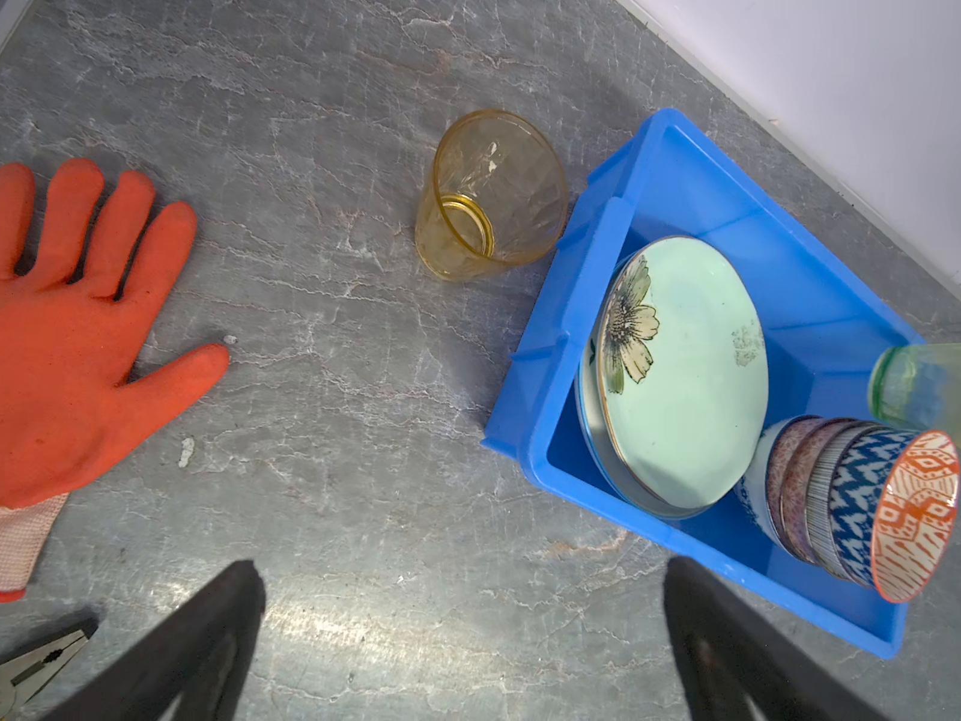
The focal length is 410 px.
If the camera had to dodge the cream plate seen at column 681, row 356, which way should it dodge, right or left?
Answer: left
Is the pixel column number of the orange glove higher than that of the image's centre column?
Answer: no
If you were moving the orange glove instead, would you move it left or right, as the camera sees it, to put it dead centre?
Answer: right
